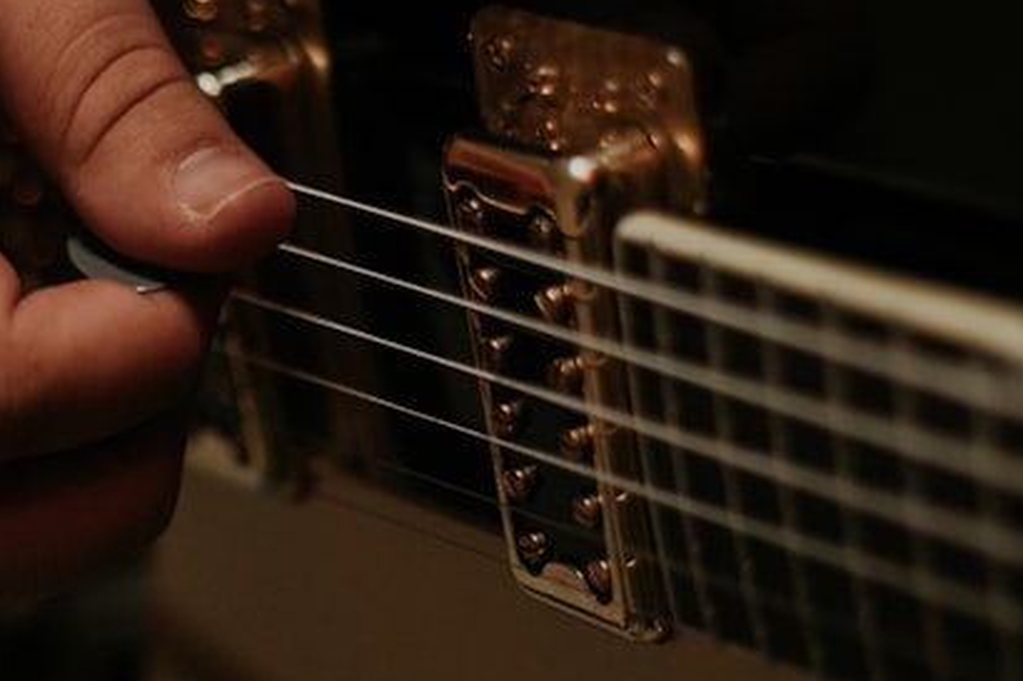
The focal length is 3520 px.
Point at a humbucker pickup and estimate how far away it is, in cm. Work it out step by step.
Pixel: (555, 298)
Opposite edges: (560, 23), (580, 612)
Size in the image = √((580 − 560)² + (612 − 23)²) = 589 px
Real size ≈ 8.7 cm
Distance = focal length × real size ÷ size in the image = 3520 × 8.7 ÷ 589 = 52.0 cm
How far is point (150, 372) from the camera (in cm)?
51.7
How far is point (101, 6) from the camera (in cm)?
54.5
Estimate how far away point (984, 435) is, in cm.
45.6
